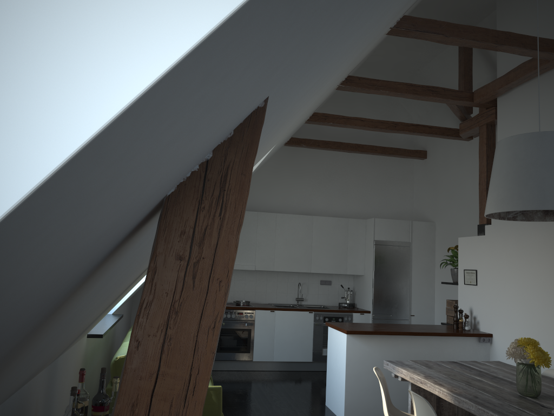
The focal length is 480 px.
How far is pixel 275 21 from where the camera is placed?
0.48m

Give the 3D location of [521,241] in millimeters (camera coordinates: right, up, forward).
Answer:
(2496, -340, 4903)

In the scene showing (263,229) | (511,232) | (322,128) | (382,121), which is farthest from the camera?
(322,128)

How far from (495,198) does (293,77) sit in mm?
2576

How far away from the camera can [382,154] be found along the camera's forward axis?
320 inches

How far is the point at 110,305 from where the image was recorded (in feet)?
9.33

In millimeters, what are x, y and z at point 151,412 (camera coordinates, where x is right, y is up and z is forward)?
(-215, -349, 820)

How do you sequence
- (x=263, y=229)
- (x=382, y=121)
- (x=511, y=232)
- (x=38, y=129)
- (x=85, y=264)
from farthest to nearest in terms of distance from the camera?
(x=263, y=229), (x=382, y=121), (x=511, y=232), (x=85, y=264), (x=38, y=129)

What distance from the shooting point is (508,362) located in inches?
195

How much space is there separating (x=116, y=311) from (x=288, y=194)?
11.9ft

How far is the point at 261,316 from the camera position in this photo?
7070mm

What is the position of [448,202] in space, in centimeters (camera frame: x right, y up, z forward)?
(267, 9, 748)

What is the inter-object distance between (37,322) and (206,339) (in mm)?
291

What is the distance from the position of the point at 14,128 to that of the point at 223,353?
6.96 metres

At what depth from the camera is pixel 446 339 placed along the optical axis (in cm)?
517

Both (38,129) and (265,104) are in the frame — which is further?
(265,104)

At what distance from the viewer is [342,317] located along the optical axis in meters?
7.31

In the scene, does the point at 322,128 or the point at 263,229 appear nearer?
the point at 263,229

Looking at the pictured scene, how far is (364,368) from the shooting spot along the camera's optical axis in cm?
496

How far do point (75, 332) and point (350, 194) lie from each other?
6.66 m

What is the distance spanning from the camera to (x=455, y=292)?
7.10 m

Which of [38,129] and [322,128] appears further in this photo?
[322,128]

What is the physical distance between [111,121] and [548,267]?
5.01 m
